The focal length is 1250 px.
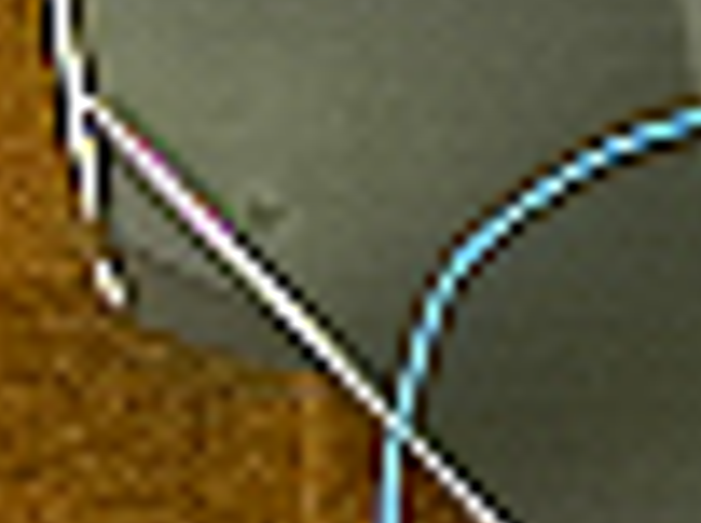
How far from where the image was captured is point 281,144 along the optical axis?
0.384 metres

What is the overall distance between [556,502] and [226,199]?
0.436 feet

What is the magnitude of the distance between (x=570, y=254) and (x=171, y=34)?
134 millimetres

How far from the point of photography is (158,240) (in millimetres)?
394

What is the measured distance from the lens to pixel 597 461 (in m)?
0.376

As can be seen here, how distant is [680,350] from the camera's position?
37.2 cm

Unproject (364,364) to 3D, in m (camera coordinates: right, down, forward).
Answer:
(0.005, 0.030, 0.382)

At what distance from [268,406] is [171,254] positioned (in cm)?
32.2

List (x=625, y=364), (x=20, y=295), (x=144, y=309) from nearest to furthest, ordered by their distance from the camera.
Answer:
(x=625, y=364) < (x=144, y=309) < (x=20, y=295)

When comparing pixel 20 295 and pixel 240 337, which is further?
pixel 20 295

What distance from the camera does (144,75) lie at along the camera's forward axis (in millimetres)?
387

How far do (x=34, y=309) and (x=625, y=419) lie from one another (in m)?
0.402

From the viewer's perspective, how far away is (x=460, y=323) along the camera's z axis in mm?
378

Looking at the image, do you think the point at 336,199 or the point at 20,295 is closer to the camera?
the point at 336,199

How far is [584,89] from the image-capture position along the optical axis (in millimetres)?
376

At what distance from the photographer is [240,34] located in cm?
38.5

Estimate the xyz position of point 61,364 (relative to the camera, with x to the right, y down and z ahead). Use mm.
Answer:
(-142, 51, 703)

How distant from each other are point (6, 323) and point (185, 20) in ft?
1.153

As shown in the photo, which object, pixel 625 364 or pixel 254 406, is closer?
pixel 625 364

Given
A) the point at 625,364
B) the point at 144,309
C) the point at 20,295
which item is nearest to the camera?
the point at 625,364

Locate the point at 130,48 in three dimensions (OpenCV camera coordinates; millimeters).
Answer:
(-62, -63, 387)

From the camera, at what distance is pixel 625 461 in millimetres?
376

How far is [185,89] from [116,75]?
0.064 ft
